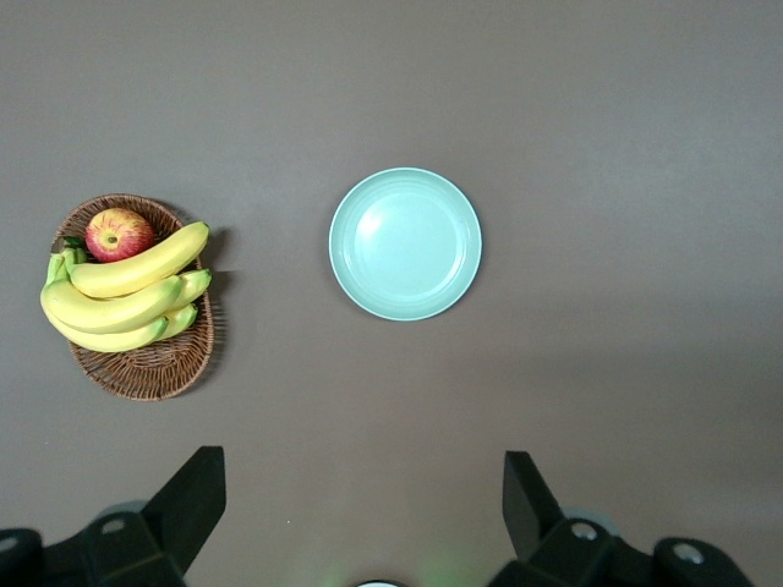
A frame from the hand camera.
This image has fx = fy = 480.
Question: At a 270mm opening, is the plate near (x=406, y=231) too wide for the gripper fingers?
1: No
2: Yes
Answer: 1

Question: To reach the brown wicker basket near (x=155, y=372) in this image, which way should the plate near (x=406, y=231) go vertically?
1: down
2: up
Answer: 1

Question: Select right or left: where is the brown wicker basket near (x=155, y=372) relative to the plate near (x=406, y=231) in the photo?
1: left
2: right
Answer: 1

